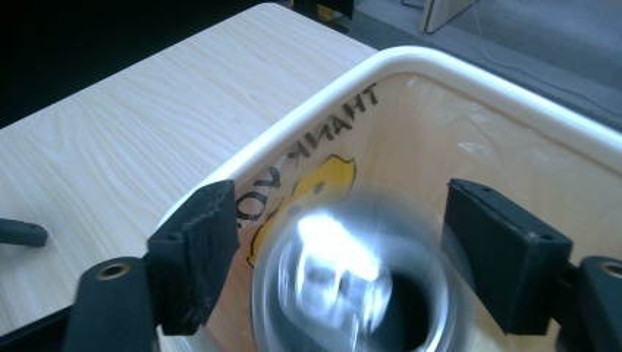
Is the spot at pixel (299, 131) nearer the camera than the spot at pixel (85, 101), or is it the reverse?
Answer:
spot at pixel (299, 131)
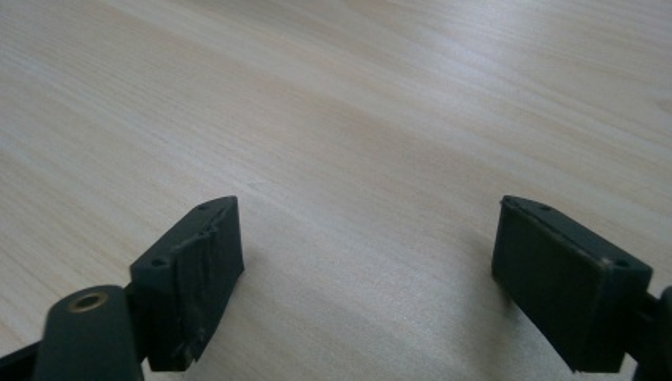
Is the spot at pixel (357, 308) nearer the camera than the spot at pixel (547, 181), or is it the reverse?
Answer:
spot at pixel (357, 308)
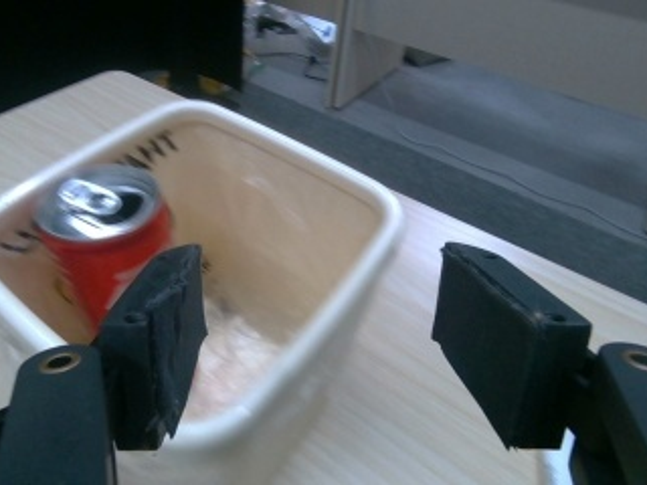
Is the spot at pixel (120, 360) nearer the camera than the spot at pixel (57, 41), or is it the reverse?
Answer:
spot at pixel (120, 360)
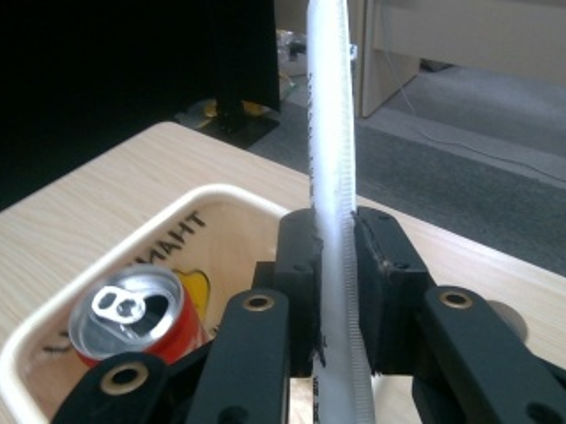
Is the spot at pixel (322, 246) nearer the camera than the spot at pixel (4, 170), or is it the reverse?
Answer:
spot at pixel (322, 246)
